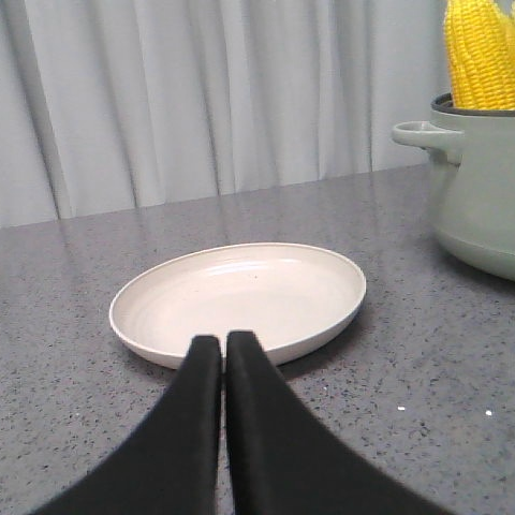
Q: How far ahead along the tool axis is the pot from the TCP?
A: 25.7 centimetres
Q: Exercise: find the lateral displacement from the fingertips to the white plate.
A: 6.5 centimetres to the right
Q: Operator check: the pot left or right of TCP?
A: Right
Q: How far forward is the white plate, measured from the fingertips along where the gripper points?
A: 28.9 centimetres
